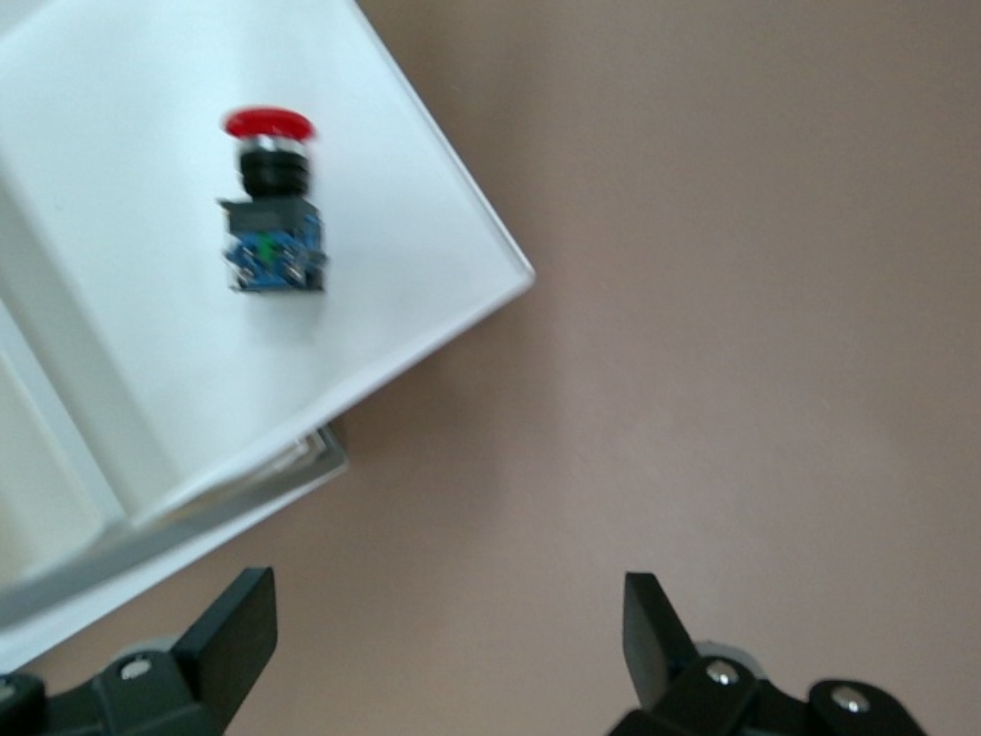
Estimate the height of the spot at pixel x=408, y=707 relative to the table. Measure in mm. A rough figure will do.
0
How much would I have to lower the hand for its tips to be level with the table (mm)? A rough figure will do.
256
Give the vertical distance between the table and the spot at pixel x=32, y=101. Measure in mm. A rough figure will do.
147
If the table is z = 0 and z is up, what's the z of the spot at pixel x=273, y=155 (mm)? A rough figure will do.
174
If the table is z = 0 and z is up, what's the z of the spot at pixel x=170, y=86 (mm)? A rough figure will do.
145
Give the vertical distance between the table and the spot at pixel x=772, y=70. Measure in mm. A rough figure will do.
0
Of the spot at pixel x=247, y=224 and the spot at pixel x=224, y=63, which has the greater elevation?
spot at pixel x=247, y=224
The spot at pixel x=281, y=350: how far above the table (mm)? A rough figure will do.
142
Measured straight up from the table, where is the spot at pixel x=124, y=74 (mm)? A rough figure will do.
146
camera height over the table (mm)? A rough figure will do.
416
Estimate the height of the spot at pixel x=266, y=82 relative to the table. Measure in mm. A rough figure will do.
143
